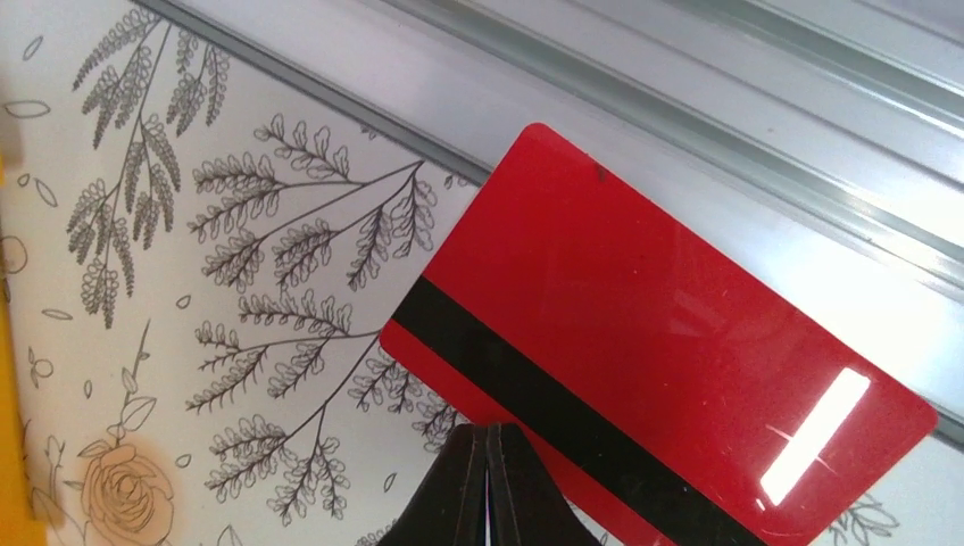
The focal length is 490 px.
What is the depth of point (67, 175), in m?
0.111
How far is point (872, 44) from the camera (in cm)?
9.2
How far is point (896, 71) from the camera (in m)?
0.092
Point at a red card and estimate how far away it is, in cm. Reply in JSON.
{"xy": [714, 423], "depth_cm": 8.5}
